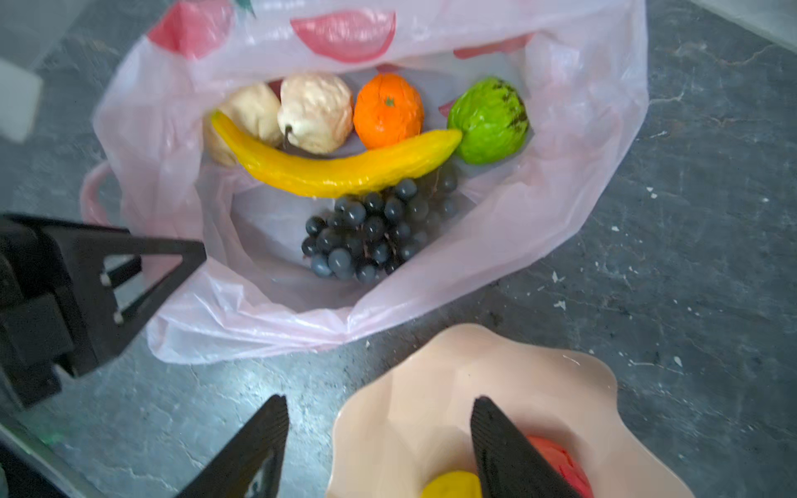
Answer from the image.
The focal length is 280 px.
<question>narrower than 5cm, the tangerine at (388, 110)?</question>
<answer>No.</answer>
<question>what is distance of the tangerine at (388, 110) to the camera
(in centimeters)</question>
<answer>About 24.2cm.</answer>
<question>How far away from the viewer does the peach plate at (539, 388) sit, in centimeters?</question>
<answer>Somewhere near 22.6cm.</answer>
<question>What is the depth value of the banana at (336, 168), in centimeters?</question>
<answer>Approximately 25.2cm.</answer>
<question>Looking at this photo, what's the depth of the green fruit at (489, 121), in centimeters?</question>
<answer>The camera is 22.3cm from the green fruit at (489, 121).</answer>
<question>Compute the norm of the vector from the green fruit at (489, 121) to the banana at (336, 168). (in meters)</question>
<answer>Looks like 0.133m.</answer>
